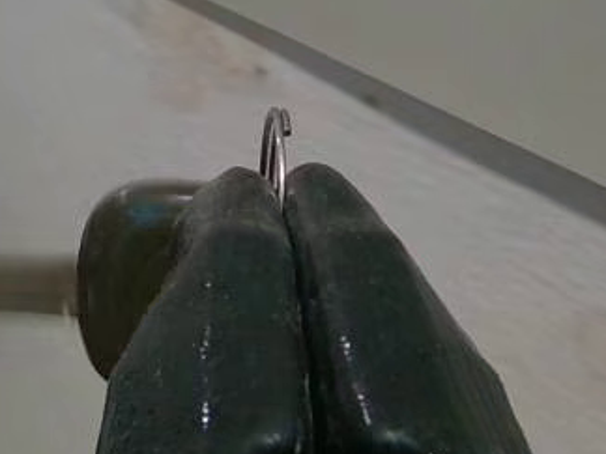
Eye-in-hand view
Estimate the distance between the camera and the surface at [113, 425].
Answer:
From the viewpoint of this photo, the surface at [113, 425] is 60 millimeters away.
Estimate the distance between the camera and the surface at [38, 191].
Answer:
From the viewpoint of this photo, the surface at [38, 191] is 449 millimeters away.
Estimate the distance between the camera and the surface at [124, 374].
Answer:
From the viewpoint of this photo, the surface at [124, 374] is 63 millimeters away.
